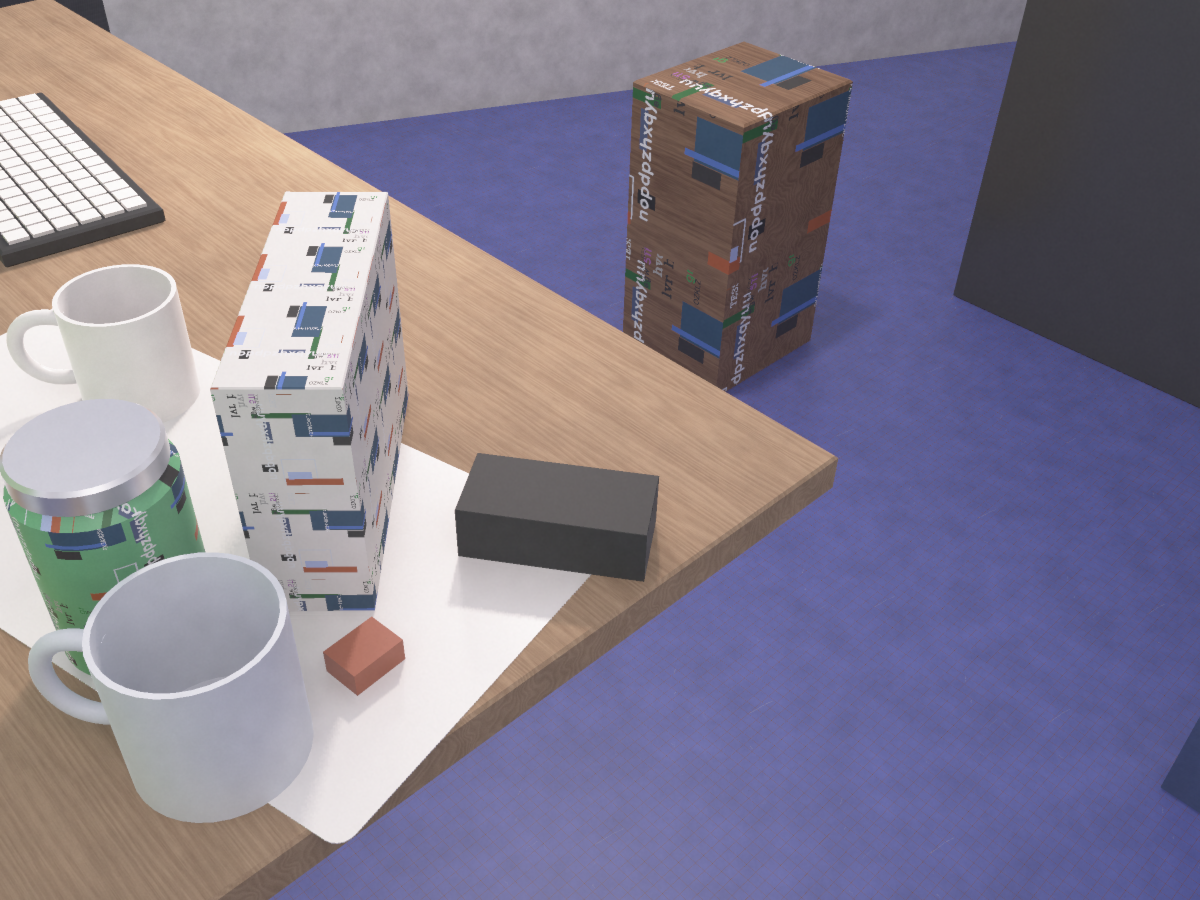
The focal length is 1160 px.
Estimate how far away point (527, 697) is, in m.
0.616
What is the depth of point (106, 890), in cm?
50.8
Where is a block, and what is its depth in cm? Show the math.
Pixel: (557, 516)
Endpoints: (458, 502), (653, 529)
Apparent span = sqrt((653 - 458)^2 + (529 - 502)^2) = 197 px
True span ≈ 11.1 cm
Distance = focal length * true span / apparent span = 1160 * 11.1 / 197 = 65.4 cm
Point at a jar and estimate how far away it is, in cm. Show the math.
Pixel: (95, 502)
Endpoints: (62, 406), (130, 574)
Apparent span = sqrt((130 - 62)^2 + (574 - 406)^2) = 181 px
True span ≈ 8.9 cm
Distance = focal length * true span / apparent span = 1160 * 8.9 / 181 = 57.0 cm
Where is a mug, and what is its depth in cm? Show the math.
Pixel: (188, 647)
Endpoints: (120, 581), (272, 798)
Apparent span = sqrt((272 - 120)^2 + (798 - 581)^2) = 265 px
True span ≈ 12.2 cm
Distance = focal length * true span / apparent span = 1160 * 12.2 / 265 = 53.4 cm
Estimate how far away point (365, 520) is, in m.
0.607
